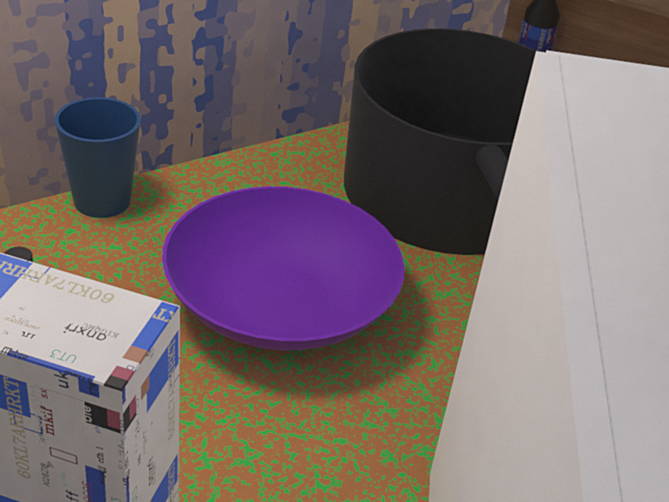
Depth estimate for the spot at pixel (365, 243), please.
about 820 mm
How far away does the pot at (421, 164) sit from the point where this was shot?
about 818 mm
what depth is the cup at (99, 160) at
about 810 mm
